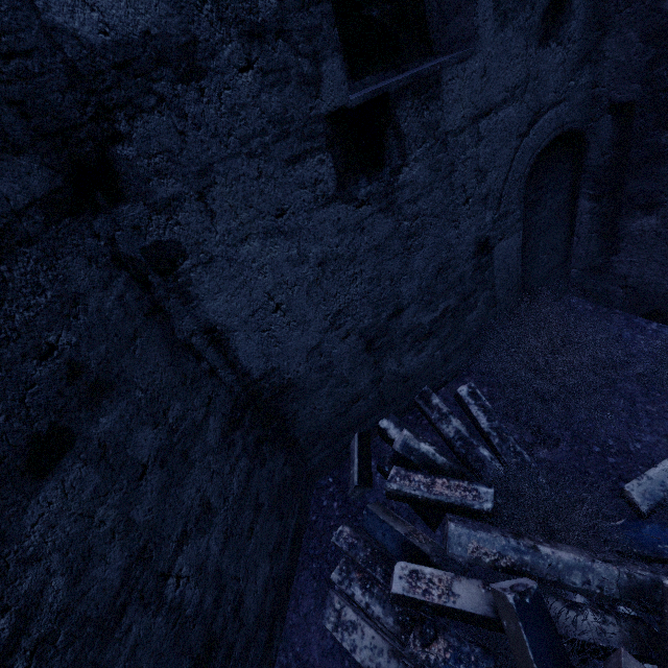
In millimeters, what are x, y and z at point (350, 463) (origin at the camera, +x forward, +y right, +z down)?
(3152, 153, 1226)

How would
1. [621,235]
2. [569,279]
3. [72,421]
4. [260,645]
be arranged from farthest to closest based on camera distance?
[569,279]
[621,235]
[260,645]
[72,421]

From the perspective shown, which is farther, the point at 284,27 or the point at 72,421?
the point at 284,27

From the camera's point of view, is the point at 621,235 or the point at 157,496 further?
the point at 621,235

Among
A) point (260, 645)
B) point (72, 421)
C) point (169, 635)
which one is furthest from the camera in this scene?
point (260, 645)

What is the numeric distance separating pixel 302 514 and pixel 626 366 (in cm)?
325

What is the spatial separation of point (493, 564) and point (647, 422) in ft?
6.26

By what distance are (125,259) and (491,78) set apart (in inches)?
106

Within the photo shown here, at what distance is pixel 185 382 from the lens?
196cm

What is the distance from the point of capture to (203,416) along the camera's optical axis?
2.06 metres

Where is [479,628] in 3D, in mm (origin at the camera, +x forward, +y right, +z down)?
(1948, 849, 1720)

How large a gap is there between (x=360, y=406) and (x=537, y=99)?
115 inches

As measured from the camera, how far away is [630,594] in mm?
1860

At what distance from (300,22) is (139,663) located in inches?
122

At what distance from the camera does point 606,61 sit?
272cm

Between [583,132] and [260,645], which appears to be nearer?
[260,645]

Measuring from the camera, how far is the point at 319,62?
183 centimetres

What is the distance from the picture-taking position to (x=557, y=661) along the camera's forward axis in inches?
63.0

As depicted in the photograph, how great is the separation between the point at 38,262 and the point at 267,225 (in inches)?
44.2

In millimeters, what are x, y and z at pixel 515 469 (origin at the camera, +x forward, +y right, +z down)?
(2648, 1436, 1072)

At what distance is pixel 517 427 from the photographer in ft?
10.1

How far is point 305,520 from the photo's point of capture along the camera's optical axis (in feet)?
9.82

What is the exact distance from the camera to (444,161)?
8.13ft
